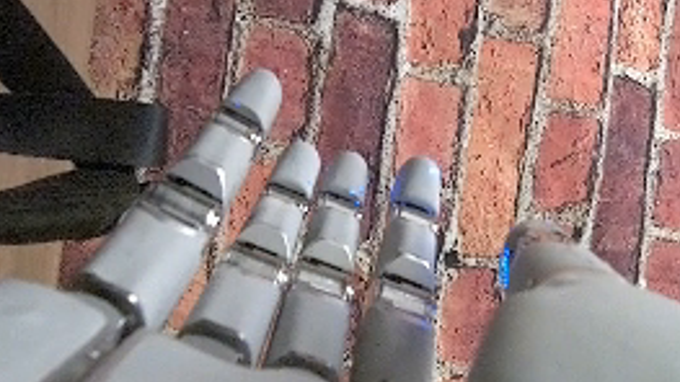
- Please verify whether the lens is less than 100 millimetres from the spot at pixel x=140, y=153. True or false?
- false
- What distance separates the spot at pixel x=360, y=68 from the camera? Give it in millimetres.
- approx. 511 millimetres
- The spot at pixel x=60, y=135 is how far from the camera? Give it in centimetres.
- approx. 24.1 centimetres
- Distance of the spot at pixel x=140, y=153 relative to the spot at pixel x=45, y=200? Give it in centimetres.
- approx. 5.1 centimetres
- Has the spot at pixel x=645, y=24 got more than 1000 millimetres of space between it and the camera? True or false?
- false
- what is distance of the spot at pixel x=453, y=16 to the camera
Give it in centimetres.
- approx. 52.3 centimetres
